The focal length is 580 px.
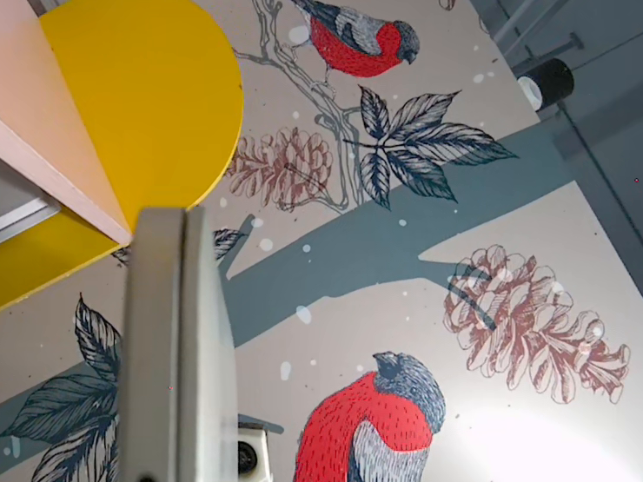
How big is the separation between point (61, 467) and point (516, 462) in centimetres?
60.6

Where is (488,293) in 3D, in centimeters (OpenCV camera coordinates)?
(20.6, 6.6, 86.1)

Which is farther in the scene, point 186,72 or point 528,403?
point 528,403

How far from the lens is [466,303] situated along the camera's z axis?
0.86 metres

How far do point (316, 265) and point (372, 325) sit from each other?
0.346 ft

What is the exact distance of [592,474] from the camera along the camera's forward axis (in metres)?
0.85

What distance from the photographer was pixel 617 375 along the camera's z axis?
0.87m

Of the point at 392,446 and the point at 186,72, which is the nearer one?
the point at 186,72

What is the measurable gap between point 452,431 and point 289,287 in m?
0.27

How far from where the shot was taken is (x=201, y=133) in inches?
18.35

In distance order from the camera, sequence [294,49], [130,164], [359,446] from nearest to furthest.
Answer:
[130,164]
[359,446]
[294,49]

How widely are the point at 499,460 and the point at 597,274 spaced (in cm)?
26.0

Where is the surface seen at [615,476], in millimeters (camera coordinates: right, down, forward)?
(349, 278, 850)

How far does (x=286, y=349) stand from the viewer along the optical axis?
0.82m

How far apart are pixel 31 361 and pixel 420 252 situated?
1.853 feet

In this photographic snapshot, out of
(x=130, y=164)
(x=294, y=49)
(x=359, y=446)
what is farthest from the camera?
(x=294, y=49)

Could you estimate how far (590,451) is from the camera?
851 millimetres

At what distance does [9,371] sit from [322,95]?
1.924 feet

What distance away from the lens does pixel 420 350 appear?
84.1 cm

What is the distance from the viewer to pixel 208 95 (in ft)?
1.54

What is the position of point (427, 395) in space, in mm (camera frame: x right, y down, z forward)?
(127, 192, 835)

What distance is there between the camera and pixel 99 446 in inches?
30.30
